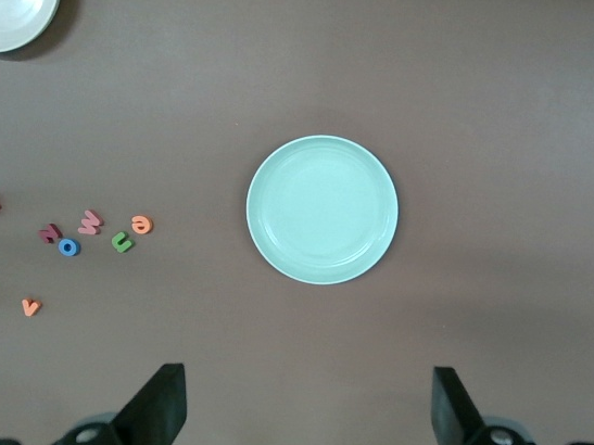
depth to the plate @ [321, 202] ... 56.9 cm
